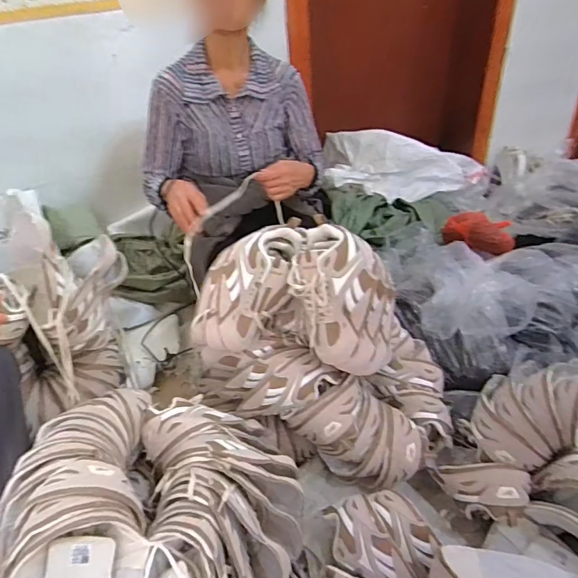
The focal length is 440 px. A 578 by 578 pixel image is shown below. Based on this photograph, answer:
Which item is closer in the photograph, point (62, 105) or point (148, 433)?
point (148, 433)

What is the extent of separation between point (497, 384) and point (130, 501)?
2.484ft

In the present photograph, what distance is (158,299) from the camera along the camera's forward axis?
141.2 centimetres

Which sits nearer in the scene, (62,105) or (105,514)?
(105,514)

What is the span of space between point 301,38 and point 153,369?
3.963 feet

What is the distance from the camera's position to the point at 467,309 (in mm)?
1088

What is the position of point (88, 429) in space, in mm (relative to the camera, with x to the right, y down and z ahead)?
(-352, 247, 734)

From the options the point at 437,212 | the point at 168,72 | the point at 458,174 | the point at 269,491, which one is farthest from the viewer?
the point at 458,174

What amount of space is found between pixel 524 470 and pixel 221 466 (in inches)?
22.52

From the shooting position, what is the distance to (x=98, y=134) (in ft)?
4.877

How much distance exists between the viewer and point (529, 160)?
204.1 cm

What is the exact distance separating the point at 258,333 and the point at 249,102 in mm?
565

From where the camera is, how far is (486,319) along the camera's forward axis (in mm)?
1118

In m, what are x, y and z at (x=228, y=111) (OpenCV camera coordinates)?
(-0.147, -0.415, 1.054)

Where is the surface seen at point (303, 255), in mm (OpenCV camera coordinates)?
(25, -59, 813)

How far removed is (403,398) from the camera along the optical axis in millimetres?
956

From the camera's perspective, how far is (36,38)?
129.3 centimetres

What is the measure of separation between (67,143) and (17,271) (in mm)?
776

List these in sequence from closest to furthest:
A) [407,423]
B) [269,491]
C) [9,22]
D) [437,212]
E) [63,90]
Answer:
[269,491] < [407,423] < [9,22] < [63,90] < [437,212]

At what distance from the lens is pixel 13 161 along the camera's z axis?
1418 millimetres

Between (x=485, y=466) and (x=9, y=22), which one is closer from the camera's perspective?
(x=485, y=466)

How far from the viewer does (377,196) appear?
1.681m

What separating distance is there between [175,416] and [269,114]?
0.746 m
